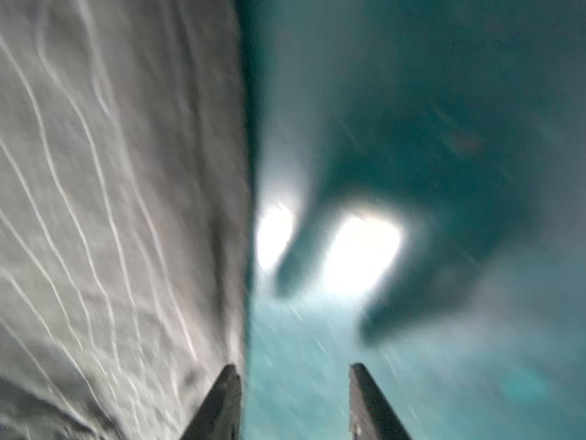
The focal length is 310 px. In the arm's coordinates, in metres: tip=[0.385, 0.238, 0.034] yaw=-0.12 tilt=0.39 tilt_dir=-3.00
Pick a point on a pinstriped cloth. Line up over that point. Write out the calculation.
Pinstriped cloth: pixel (42, 156)
Going straight down, the gripper lands at: (299, 332)
Offset right in the picture ≈ -0.077 m
Offset up in the picture ≈ 0.055 m
Picture right, in the arm's axes = (cos(yaw), sin(yaw)) = (cos(-0.12), sin(-0.12)) = (0.993, -0.120)
Picture up, in the arm's axes = (-sin(yaw), cos(yaw)) = (0.120, 0.993)
Move = offset right × picture right + offset up × picture up = -0.077 × (0.993, -0.120) + 0.055 × (0.120, 0.993) = (-0.070, 0.064) m
Target = tip + move = (0.385, 0.238) + (-0.070, 0.064) = (0.315, 0.302) m
Length of the move = √((-0.070)² + 0.064²) = 0.095 m
Lined up before the move (within 0.02 m)? 0.095 ≥ 0.02, so no
